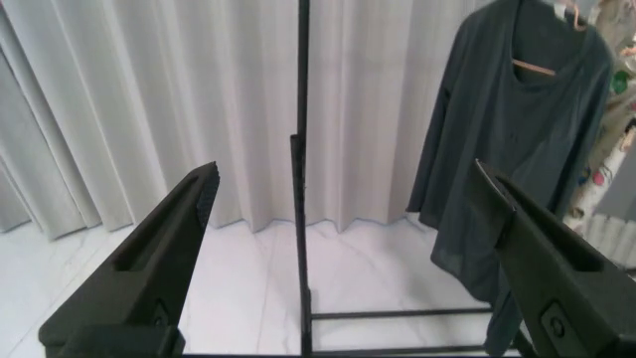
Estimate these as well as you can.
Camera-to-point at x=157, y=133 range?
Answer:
Estimated at 4.4 ft.
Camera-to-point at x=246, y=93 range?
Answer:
Estimated at 4.2 ft.
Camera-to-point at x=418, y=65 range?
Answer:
Estimated at 4.1 ft.
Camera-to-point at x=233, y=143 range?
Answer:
Estimated at 4.6 ft.
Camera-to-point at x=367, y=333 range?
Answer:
Estimated at 3.7 ft.
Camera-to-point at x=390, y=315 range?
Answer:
Estimated at 3.9 ft.
